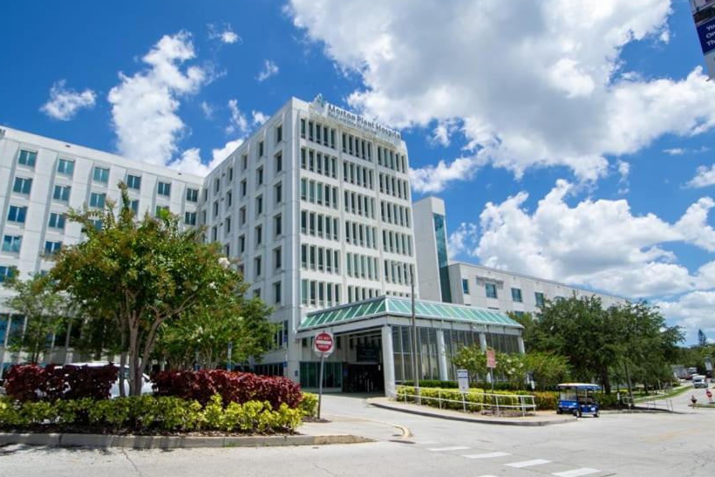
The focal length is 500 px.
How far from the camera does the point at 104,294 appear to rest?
36.9ft

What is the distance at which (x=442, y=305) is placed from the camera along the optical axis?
40.3 m

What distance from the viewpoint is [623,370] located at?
164 feet

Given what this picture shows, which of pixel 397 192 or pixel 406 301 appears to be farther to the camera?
pixel 397 192

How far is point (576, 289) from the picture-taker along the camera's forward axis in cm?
7993

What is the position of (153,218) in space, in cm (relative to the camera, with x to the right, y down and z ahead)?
(-515, -51, 1217)

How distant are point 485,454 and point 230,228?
46641mm

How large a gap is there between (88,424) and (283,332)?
107ft

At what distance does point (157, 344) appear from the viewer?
82.9 ft

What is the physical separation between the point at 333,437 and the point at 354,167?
41774mm

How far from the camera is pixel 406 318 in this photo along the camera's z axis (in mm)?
36137

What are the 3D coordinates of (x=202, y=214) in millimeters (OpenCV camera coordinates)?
(-19801, -3155, 62262)

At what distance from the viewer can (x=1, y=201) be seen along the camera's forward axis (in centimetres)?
4734

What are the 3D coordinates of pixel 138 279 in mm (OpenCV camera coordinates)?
(-4857, 902, 10713)

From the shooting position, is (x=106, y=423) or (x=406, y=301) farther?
(x=406, y=301)

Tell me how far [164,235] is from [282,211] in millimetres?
34687

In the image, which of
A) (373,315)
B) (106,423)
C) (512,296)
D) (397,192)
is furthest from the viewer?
(512,296)

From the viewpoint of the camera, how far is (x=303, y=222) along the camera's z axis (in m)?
46.1

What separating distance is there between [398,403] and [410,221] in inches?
1161

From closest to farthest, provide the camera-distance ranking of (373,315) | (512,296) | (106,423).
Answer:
(106,423) → (373,315) → (512,296)

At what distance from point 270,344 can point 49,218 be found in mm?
29963

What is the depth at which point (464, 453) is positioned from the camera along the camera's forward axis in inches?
476

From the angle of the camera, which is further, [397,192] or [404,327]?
[397,192]
